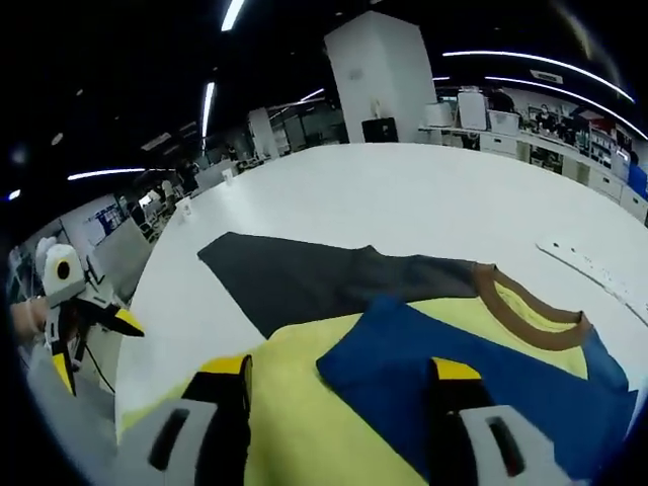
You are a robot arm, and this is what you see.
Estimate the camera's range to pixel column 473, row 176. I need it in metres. About 0.387 metres
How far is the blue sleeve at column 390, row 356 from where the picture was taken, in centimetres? About 13.6 centimetres
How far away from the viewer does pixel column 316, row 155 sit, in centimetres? About 101.5 centimetres
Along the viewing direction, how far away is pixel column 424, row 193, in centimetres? About 35.5 centimetres
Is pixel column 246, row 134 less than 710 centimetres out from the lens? Yes
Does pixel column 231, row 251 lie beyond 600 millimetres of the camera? No
